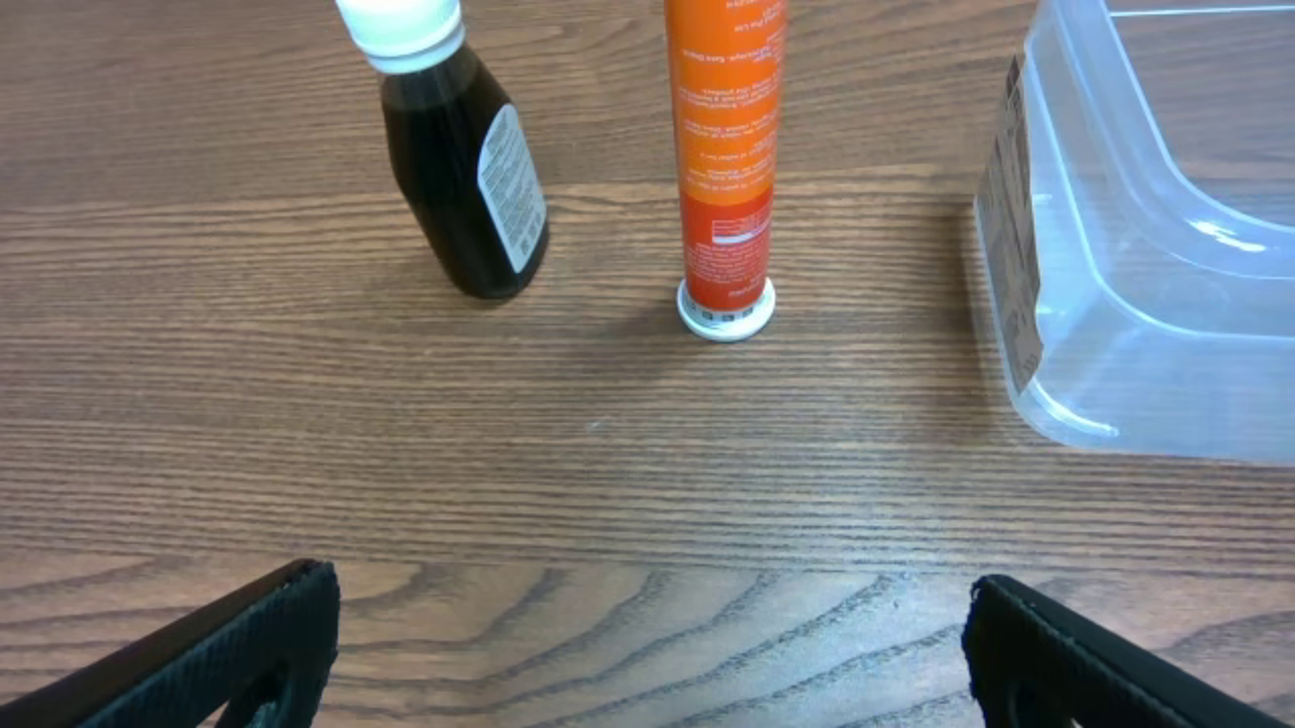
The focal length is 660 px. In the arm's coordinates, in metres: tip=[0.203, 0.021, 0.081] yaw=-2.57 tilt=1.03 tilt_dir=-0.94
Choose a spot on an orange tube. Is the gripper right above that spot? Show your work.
Orange tube: at (725, 33)
Where the gripper would land: (677, 684)
Error right in the picture ≈ 0.017 m
Error up in the picture ≈ 0.110 m
Picture right, in the arm's axes = (cos(yaw), sin(yaw)) = (cos(-2.57), sin(-2.57)) = (-0.841, -0.541)
Picture up, in the arm's axes = (-sin(yaw), cos(yaw)) = (0.541, -0.841)
Move = error right * picture right + error up * picture up = 0.017 * (-0.841, -0.541) + 0.110 * (0.541, -0.841) = (0.045, -0.102) m
Goal = tip + move = (0.203, 0.021) + (0.045, -0.102) = (0.248, -0.081) m
Distance to move = sqrt(0.045^2 + (-0.102)^2) = 0.111 m
Lined up (within 0.02 m)? 0.111 >= 0.02, so no
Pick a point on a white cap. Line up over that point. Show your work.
White cap: at (407, 37)
Where the gripper would land: (677, 684)
Error right in the picture ≈ -0.063 m
Error up in the picture ≈ 0.139 m
Picture right, in the arm's axes = (cos(yaw), sin(yaw)) = (cos(-2.57), sin(-2.57)) = (-0.841, -0.541)
Picture up, in the arm's axes = (-sin(yaw), cos(yaw)) = (0.541, -0.841)
Move = error right * picture right + error up * picture up = -0.063 * (-0.841, -0.541) + 0.139 * (0.541, -0.841) = (0.128, -0.083) m
Goal = tip + move = (0.203, 0.021) + (0.128, -0.083) = (0.331, -0.062) m
Distance to move = sqrt(0.128^2 + (-0.083)^2) = 0.153 m
Lined up to begin with (within 0.02 m)? 0.153 >= 0.02, so no
